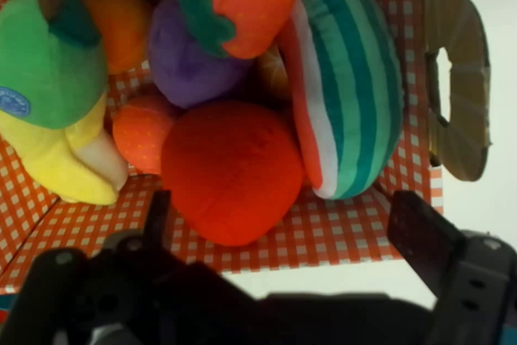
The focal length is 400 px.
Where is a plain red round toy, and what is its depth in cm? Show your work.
Location: (232, 160)
Edge pixels: (186, 113), (278, 221)
Size in the image = √((278 - 186)² + (221 - 113)²) = 142 px
Physical size ≈ 7.5 cm
Distance from the camera = focal length × physical size / size in the image = 400 × 7.5 / 142 = 21.1 cm
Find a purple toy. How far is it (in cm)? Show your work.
Location: (195, 76)
Edge pixels: (150, 29), (225, 93)
Size in the image = √((225 - 150)² + (93 - 29)²) = 99 px
Physical size ≈ 5.2 cm
Distance from the camera = focal length × physical size / size in the image = 400 × 5.2 / 99 = 21.0 cm
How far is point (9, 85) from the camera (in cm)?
19.0
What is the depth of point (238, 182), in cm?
19.4
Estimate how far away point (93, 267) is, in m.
0.112
